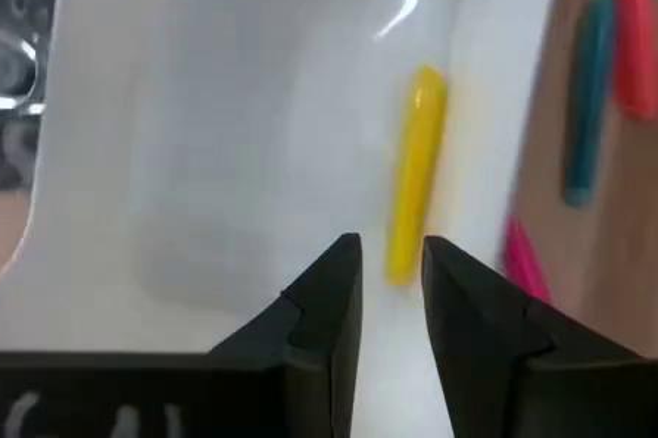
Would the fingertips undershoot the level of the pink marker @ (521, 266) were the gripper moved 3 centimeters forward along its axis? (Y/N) Y
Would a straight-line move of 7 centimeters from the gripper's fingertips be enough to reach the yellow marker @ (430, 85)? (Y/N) N
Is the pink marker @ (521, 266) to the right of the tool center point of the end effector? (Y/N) Y
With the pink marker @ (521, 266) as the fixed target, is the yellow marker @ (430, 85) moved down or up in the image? down
